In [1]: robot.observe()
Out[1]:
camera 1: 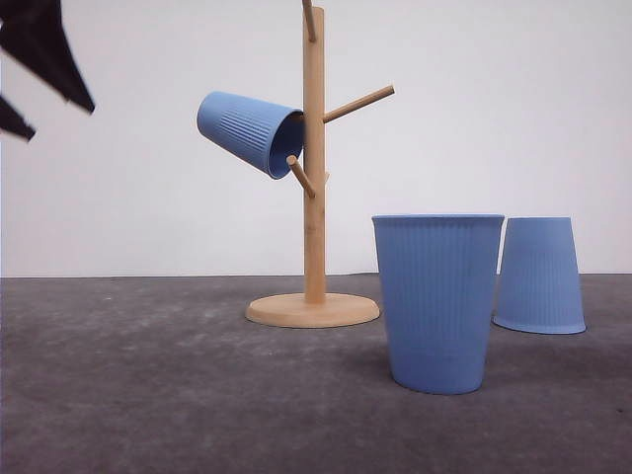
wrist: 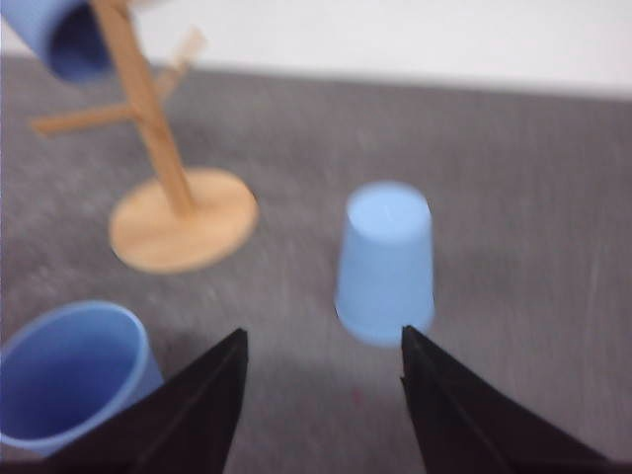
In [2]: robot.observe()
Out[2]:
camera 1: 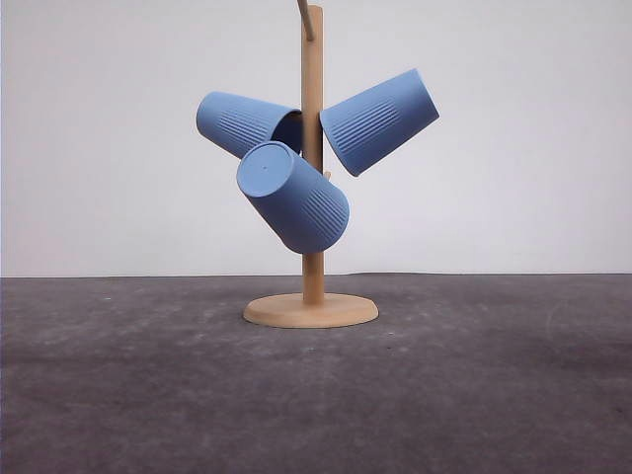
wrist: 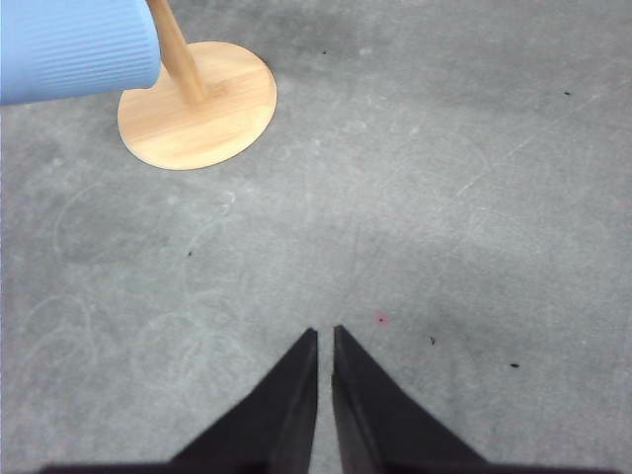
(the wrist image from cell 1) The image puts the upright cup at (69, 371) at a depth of 28.0 cm.
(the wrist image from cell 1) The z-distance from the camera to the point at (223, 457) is 10.1 cm.
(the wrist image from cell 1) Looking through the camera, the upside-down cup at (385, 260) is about 30.2 cm away.
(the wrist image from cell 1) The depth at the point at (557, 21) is 58.9 cm.
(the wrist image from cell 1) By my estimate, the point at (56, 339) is 26.7 cm from the camera.
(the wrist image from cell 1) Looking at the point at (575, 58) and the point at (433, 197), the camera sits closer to the point at (433, 197).
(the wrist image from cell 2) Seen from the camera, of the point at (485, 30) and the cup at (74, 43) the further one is the point at (485, 30).
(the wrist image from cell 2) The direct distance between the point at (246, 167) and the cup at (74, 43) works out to 16.7 cm.
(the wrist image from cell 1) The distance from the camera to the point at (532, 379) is 32.5 cm.
